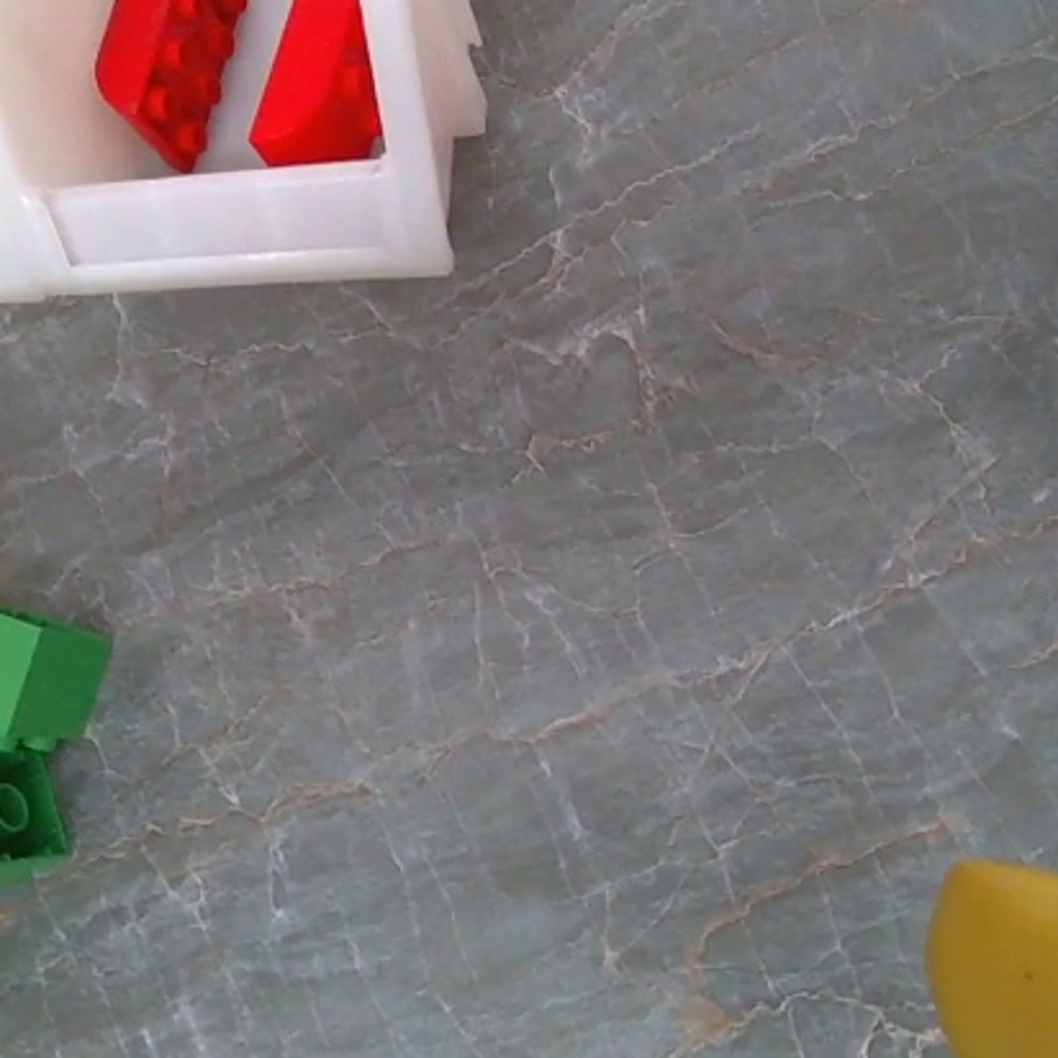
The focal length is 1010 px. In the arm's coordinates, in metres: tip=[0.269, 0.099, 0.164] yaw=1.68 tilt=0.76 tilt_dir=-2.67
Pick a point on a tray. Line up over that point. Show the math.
Tray: pixel (247, 227)
Spot straight below the gripper: (648, 831)
Error right in the picture ≈ -0.085 m
Error up in the picture ≈ 0.147 m
Picture right, in the arm's axes = (cos(yaw), sin(yaw)) = (cos(1.68), sin(1.68)) = (-0.109, 0.994)
Picture up, in the arm's axes = (-sin(yaw), cos(yaw)) = (-0.994, -0.109)
Move = error right × picture right + error up × picture up = -0.085 × (-0.109, 0.994) + 0.147 × (-0.994, -0.109) = (-0.137, -0.101) m
New position = tip + move = (0.269, 0.099) + (-0.137, -0.101) = (0.132, -0.002) m
Length of the move = √((-0.137)² + (-0.101)²) = 0.170 m
Lined up to begin with (within 0.02 m)? 0.170 ≥ 0.02, so no
